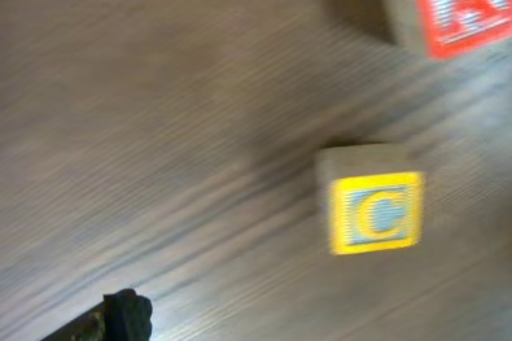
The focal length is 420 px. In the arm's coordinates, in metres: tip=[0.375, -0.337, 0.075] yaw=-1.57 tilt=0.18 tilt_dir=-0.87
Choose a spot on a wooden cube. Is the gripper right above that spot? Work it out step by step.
Wooden cube: at (370, 179)
Where the gripper would land: (291, 179)
Gap right in the picture ≈ 0.025 m
Gap up in the picture ≈ 0.010 m
Picture right, in the arm's axes = (cos(yaw), sin(yaw)) = (cos(-1.57), sin(-1.57)) = (0.001, -1.000)
Picture up, in the arm's axes = (-sin(yaw), cos(yaw)) = (1.000, 0.001)
Move = gap right × picture right + gap up × picture up = 0.025 × (0.001, -1.000) + 0.010 × (1.000, 0.001) = (0.010, -0.025) m
Goal = tip + move = (0.375, -0.337) + (0.010, -0.025) = (0.385, -0.362) m
Distance to move = √(0.010² + (-0.025)²) = 0.027 m
Lined up (within 0.02 m)? 0.027 ≥ 0.02, so no
